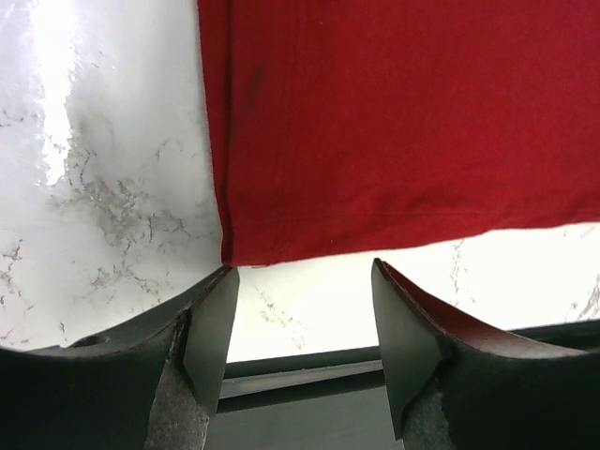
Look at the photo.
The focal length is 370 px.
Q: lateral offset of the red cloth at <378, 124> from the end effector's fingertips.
1.2 in to the right to line up with the red cloth at <378, 124>.

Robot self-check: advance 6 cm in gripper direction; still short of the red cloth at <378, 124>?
no

